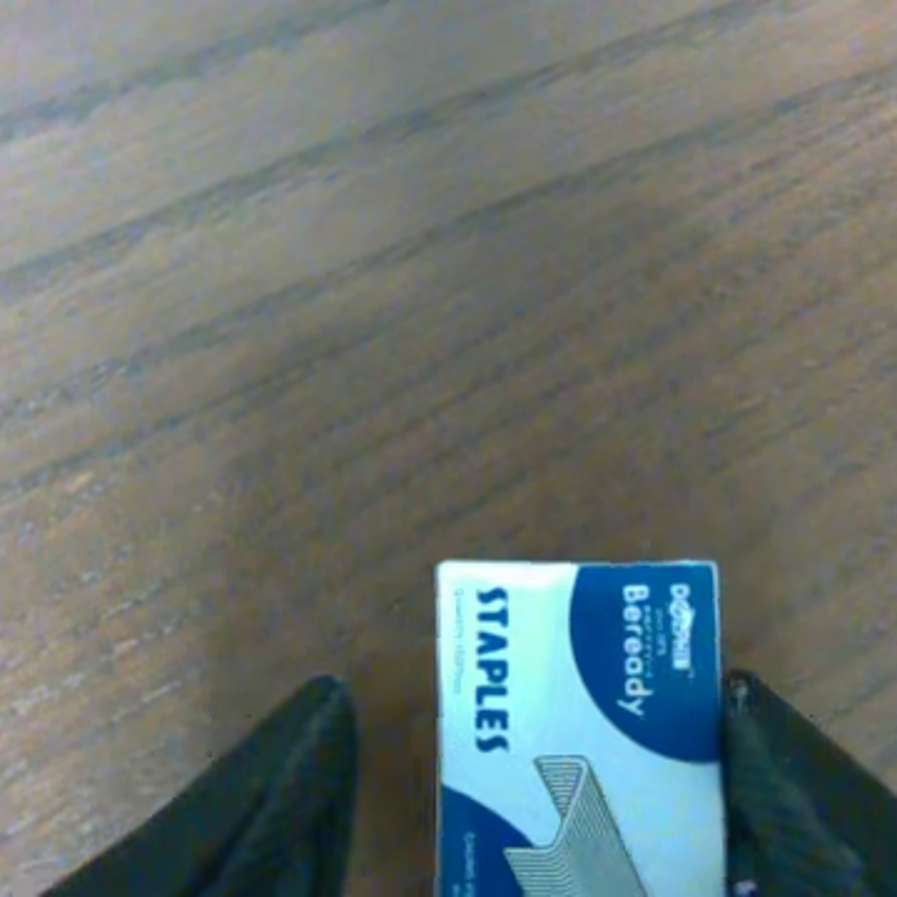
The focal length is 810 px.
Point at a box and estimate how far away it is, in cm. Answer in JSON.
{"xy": [576, 644], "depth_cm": 8.3}
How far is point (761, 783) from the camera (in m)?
0.074
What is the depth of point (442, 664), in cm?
8.4
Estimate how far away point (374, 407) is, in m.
0.106
